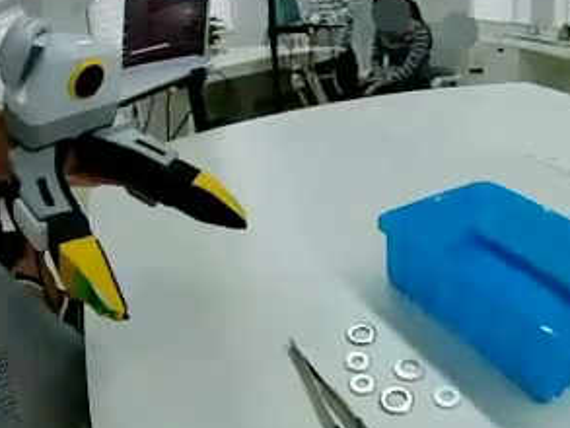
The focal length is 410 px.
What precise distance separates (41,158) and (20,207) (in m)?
0.04

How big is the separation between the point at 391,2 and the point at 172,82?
5.725 feet

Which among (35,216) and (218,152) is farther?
(218,152)

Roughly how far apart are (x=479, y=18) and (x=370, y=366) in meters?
5.45

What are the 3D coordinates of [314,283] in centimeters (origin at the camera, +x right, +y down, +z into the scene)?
(2.2, 5.3, 31.1)

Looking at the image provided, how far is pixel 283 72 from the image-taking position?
7.476 feet

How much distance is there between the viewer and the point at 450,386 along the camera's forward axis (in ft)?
0.67

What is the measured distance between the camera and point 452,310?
0.23 meters

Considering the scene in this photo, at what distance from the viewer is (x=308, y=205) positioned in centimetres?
43.4

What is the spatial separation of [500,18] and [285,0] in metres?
4.14

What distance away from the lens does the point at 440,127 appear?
25.63 inches

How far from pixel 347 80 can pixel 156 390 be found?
2478 millimetres

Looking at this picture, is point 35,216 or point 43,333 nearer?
point 35,216

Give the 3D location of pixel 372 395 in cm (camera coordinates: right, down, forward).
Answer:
(4.7, 10.0, 20.8)

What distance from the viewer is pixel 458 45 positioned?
7.205 ft

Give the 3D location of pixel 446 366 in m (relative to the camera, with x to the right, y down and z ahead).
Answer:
(0.094, 0.089, 0.217)

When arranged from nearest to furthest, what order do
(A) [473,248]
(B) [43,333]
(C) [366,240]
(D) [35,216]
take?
(D) [35,216], (B) [43,333], (A) [473,248], (C) [366,240]

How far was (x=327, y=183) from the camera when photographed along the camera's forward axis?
1.563ft

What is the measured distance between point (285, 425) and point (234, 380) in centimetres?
4.7

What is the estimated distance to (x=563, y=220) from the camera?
252mm

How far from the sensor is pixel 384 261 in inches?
12.74

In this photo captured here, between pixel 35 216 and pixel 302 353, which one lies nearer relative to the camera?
pixel 35 216

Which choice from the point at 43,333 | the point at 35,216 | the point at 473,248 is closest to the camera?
the point at 35,216
